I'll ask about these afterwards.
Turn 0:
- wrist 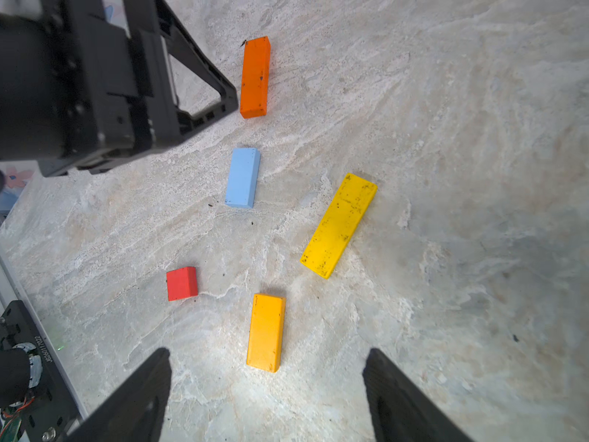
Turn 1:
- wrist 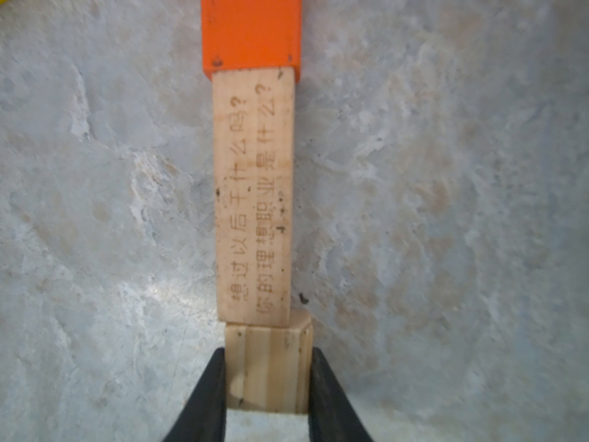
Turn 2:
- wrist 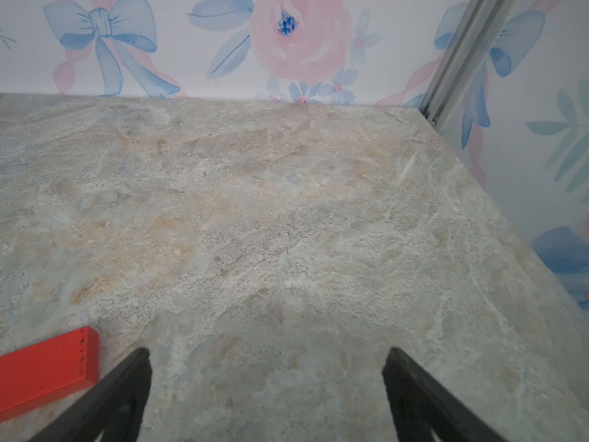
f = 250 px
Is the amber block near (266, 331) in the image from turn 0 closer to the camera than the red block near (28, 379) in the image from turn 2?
no
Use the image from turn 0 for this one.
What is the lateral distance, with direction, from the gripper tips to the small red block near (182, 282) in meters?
left: 0.096 meters
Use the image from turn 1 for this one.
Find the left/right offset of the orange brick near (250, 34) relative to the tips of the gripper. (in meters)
left: 0.007 meters
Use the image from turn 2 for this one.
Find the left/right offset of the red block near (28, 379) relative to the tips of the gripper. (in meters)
left: 0.137 meters
